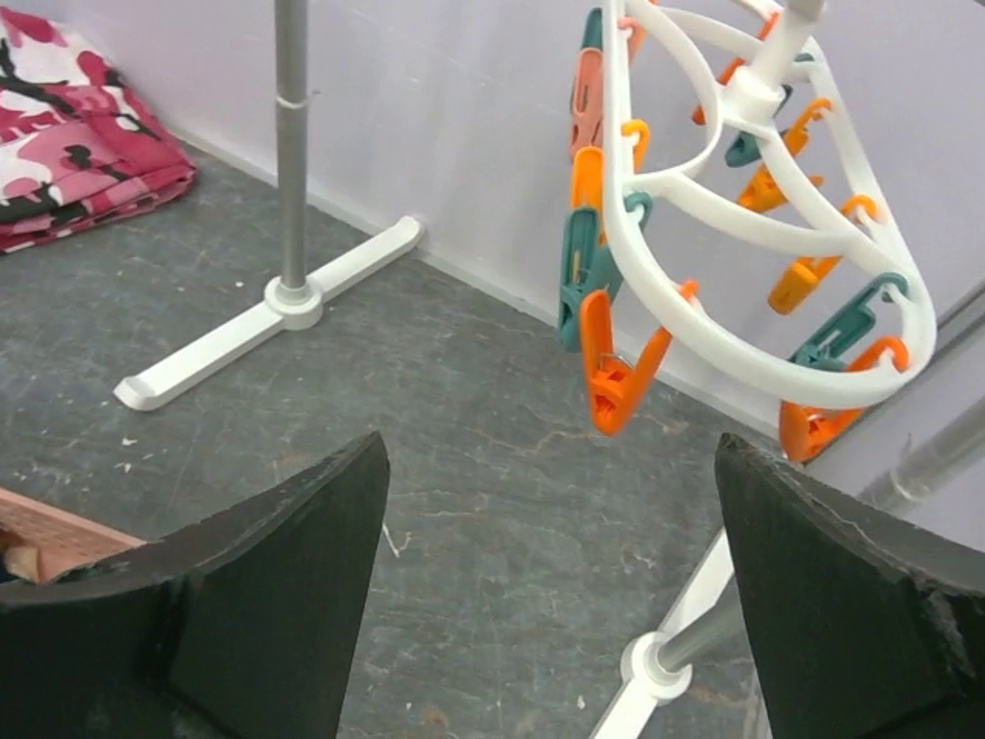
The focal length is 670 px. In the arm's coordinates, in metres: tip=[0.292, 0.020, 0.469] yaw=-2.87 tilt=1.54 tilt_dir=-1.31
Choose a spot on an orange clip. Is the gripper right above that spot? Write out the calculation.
Orange clip: pixel (617, 381)
Spot straight below the gripper: below the image
Offset right in the image ≈ 0.041 m
Offset up in the image ≈ 0.066 m
Image right, in the arm's axes = (cos(yaw), sin(yaw)) = (cos(-2.87), sin(-2.87)) = (-0.963, -0.268)
Image up, in the arm's axes = (-sin(yaw), cos(yaw)) = (0.268, -0.963)
Move = offset right × image right + offset up × image up = 0.041 × (-0.963, -0.268) + 0.066 × (0.268, -0.963) = (-0.022, -0.075) m
New position = tip + move = (0.292, 0.020) + (-0.022, -0.075) = (0.270, -0.055) m
Length of the move = √((-0.022)² + (-0.075)²) = 0.078 m
Lined up (within 0.02 m)? 0.078 ≥ 0.02, so no
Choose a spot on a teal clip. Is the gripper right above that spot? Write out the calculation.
Teal clip: pixel (845, 330)
Spot straight below the gripper: below the image
Offset right in the image ≈ 0.128 m
Offset up in the image ≈ 0.092 m
Image right, in the arm's axes = (cos(yaw), sin(yaw)) = (cos(-2.87), sin(-2.87)) = (-0.963, -0.268)
Image up, in the arm's axes = (-sin(yaw), cos(yaw)) = (0.268, -0.963)
Move = offset right × image right + offset up × image up = 0.128 × (-0.963, -0.268) + 0.092 × (0.268, -0.963) = (-0.099, -0.123) m
New position = tip + move = (0.292, 0.020) + (-0.099, -0.123) = (0.193, -0.103) m
Length of the move = √((-0.099)² + (-0.123)²) = 0.158 m
Lined up (within 0.02 m)? 0.158 ≥ 0.02, so no
